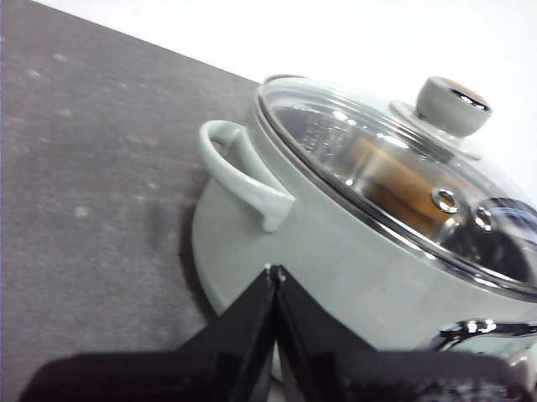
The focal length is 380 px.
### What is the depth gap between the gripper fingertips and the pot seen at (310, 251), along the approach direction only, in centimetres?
5.7 cm

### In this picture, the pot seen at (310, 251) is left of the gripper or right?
right

